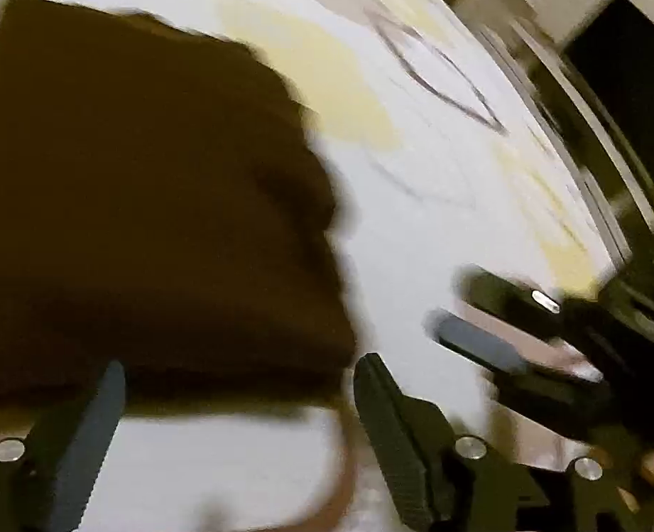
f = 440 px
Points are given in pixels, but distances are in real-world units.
the spot at <467, 60> → the spot at <103, 248> length	85cm
farther one between the spot at <466, 248> and the spot at <103, 248>	the spot at <466, 248>
far object the spot at <467, 60> vs the spot at <219, 185>	the spot at <467, 60>
deeper object, the spot at <551, 382> vs the spot at <387, 217>	the spot at <387, 217>
the spot at <159, 138> camera range	19cm
